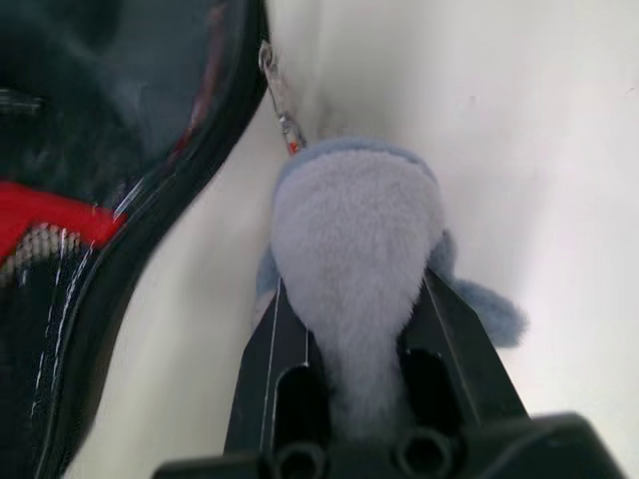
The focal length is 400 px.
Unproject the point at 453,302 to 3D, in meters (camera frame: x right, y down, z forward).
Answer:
(0.024, 0.011, 0.068)

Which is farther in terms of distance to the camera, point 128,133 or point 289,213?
point 128,133

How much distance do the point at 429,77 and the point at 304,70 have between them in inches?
1.93

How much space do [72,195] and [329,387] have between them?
125 mm

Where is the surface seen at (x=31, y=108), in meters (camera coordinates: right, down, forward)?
(-0.107, -0.050, 0.147)

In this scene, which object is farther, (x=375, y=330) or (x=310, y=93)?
(x=310, y=93)

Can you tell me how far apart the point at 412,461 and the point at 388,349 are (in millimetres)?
16

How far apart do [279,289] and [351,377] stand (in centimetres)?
2.2

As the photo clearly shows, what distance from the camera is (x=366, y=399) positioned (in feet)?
0.20

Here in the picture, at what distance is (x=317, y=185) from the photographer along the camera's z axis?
0.241 feet

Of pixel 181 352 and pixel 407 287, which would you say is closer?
pixel 407 287

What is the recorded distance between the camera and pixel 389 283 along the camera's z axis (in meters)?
0.07

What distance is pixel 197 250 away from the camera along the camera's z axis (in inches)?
5.63

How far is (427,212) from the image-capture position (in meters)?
0.07

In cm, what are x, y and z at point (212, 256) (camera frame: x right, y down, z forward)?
(-3.7, 0.6, 14.3)

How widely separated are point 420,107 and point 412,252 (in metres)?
0.10

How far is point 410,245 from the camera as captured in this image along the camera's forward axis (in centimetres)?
6.8

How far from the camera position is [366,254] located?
6.6cm

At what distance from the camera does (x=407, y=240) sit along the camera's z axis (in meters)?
0.07

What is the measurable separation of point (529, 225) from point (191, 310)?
124 mm

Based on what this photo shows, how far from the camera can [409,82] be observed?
0.15 meters
